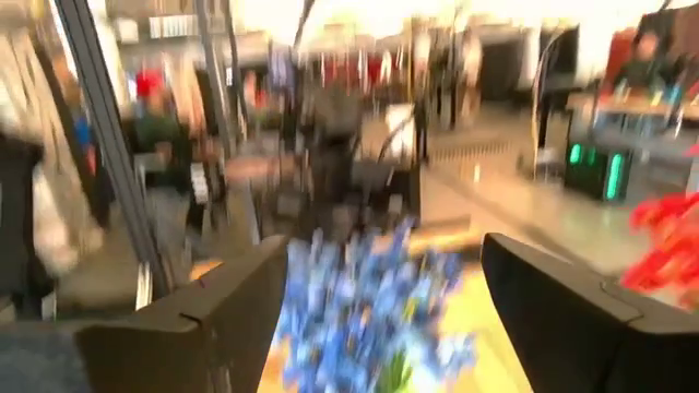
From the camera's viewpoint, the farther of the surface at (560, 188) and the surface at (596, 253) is the surface at (560, 188).
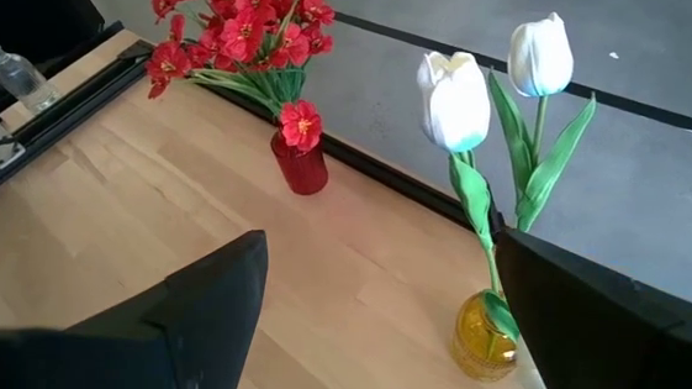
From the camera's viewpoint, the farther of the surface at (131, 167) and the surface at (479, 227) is the surface at (131, 167).
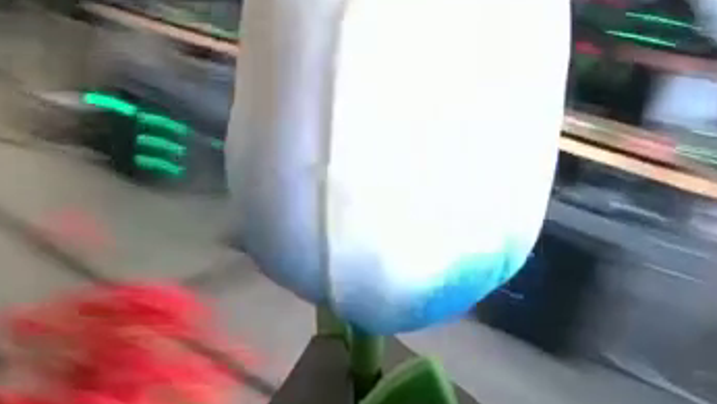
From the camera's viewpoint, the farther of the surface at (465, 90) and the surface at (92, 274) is the surface at (92, 274).
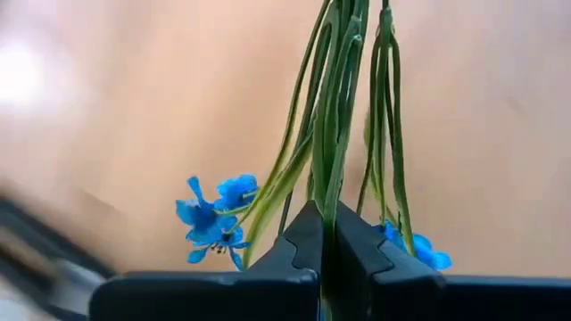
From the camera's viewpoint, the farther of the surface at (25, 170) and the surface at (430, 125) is the surface at (25, 170).
